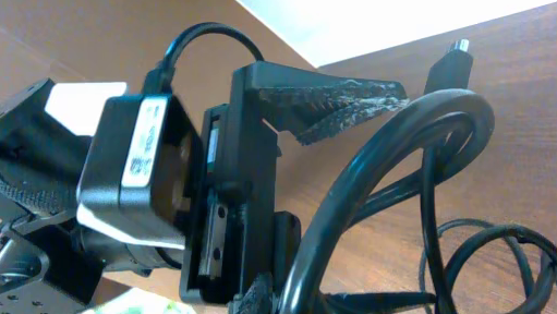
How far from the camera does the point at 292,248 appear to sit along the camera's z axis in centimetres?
19.7

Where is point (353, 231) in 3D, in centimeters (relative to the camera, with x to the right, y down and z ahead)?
(13.2, 13.1, 61.3)

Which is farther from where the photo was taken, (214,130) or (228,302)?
(214,130)

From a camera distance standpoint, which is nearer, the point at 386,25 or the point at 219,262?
the point at 219,262

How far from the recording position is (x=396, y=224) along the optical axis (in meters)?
0.546

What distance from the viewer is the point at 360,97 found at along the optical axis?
6.91 inches

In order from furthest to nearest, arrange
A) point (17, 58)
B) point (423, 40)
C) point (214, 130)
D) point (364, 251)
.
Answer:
1. point (17, 58)
2. point (423, 40)
3. point (364, 251)
4. point (214, 130)

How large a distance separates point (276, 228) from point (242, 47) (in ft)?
3.039

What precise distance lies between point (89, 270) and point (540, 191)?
460 millimetres

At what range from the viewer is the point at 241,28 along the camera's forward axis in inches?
41.10

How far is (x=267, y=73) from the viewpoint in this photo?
0.612ft

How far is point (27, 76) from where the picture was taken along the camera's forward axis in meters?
0.831

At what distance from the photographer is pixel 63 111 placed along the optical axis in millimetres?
137

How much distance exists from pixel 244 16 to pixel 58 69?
1.653 ft

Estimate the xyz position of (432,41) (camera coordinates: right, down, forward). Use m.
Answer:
(0.317, -0.236, 0.720)

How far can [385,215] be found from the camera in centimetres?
57.3

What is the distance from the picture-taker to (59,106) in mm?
137

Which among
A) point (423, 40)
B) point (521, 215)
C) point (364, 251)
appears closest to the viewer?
point (521, 215)

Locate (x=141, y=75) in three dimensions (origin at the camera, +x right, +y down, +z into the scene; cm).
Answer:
(-35.5, -21.0, 93.5)

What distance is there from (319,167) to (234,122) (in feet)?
2.119

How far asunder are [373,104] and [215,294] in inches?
4.70

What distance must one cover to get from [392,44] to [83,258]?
79.2 centimetres

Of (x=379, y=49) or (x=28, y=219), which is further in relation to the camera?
(x=379, y=49)
